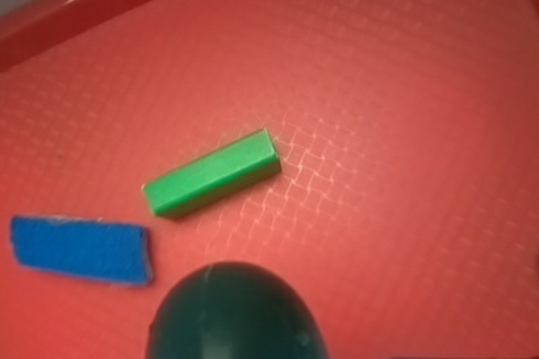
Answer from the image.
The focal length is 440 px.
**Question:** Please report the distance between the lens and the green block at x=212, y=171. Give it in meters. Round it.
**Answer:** 0.19 meters.

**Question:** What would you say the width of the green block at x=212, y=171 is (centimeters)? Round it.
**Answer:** 2 centimeters.

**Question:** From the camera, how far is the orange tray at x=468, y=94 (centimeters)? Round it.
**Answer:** 20 centimeters.

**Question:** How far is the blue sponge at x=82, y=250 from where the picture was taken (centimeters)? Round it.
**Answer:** 21 centimeters.

